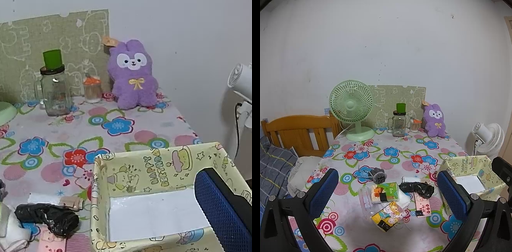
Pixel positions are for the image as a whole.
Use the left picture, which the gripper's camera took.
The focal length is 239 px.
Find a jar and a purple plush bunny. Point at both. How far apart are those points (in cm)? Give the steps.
Jar: pixel (55, 91), depth ≈ 66.3 cm
Purple plush bunny: pixel (133, 74), depth ≈ 67.5 cm
Difference across the image ≈ 22.7 cm
Depth difference = 67.5 − 66.3 = 1.2 cm
Distance = √(difference across the image² + depth difference²) = √(22.7² + 1.2²) = 22.7 cm
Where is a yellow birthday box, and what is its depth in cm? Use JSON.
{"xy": [136, 177], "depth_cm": 34.6}
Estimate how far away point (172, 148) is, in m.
0.335
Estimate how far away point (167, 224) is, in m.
0.305
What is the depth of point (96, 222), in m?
0.230
